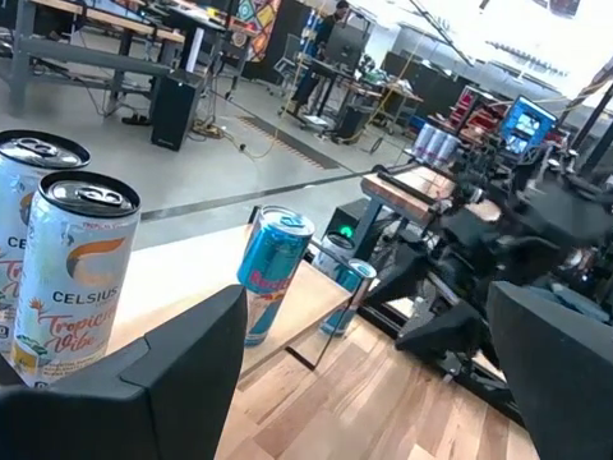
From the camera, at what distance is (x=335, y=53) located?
17.121 feet

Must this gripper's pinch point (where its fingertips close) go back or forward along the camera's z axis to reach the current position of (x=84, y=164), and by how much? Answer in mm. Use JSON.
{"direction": "forward", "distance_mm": 168}

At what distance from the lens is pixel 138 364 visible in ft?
0.217

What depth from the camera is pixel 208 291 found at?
1.536 feet

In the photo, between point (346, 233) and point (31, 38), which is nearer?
point (346, 233)

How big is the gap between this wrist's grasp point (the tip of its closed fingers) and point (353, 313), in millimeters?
635

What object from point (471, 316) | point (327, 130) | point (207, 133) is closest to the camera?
point (471, 316)

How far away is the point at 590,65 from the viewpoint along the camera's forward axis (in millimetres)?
4289

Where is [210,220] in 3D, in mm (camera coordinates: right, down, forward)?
(-622, -62, 2726)

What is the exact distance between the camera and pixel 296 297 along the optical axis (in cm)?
52.6

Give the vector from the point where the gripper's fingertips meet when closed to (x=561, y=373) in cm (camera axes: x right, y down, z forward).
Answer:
(3.1, 0.7, -3.5)

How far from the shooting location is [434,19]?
191.29 inches

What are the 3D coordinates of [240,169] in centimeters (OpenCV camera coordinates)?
(-58.3, -54.1, 374.0)

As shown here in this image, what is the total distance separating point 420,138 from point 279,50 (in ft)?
13.725

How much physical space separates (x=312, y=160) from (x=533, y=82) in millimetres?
2680

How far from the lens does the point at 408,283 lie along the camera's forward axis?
45.4 centimetres

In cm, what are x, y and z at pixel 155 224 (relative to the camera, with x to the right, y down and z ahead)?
(-87.8, -3.3, 245.7)

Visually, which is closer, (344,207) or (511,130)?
(344,207)

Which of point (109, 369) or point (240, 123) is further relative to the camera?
point (240, 123)

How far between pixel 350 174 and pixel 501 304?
4.813m

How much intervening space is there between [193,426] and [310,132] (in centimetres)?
569.3

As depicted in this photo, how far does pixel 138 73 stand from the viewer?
11.624 ft

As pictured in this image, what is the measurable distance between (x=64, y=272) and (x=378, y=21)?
558.5 cm

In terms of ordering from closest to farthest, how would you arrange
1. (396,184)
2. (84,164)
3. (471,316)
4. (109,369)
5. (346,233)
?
(109,369) → (84,164) → (471,316) → (396,184) → (346,233)

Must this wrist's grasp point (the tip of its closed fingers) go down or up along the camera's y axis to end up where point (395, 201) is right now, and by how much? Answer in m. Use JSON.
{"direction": "up", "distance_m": 0.152}

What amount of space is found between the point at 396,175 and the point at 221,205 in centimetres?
136.1

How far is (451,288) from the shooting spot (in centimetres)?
42.1
